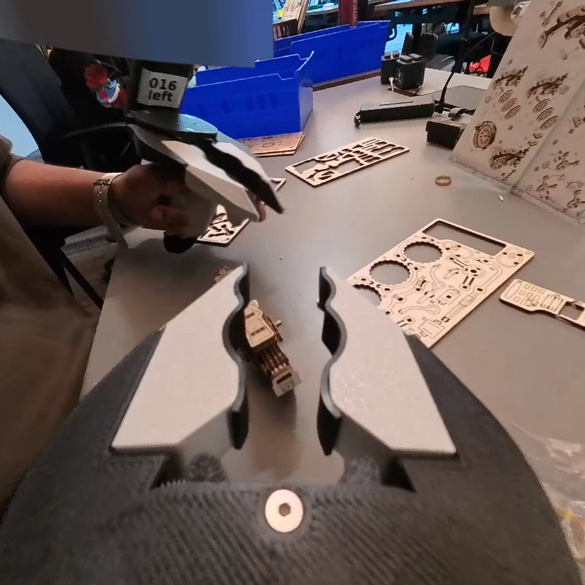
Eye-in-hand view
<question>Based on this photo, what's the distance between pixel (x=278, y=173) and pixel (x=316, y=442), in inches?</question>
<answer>15.9 inches</answer>
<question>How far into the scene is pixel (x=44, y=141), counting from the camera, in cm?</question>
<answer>105.4 centimeters</answer>
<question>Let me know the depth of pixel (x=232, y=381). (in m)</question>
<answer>0.077 meters</answer>
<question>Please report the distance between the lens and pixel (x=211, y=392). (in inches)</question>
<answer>2.9 inches</answer>
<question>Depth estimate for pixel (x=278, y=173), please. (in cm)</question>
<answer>47.9 centimeters</answer>
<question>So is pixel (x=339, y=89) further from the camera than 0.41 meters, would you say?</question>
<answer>Yes</answer>
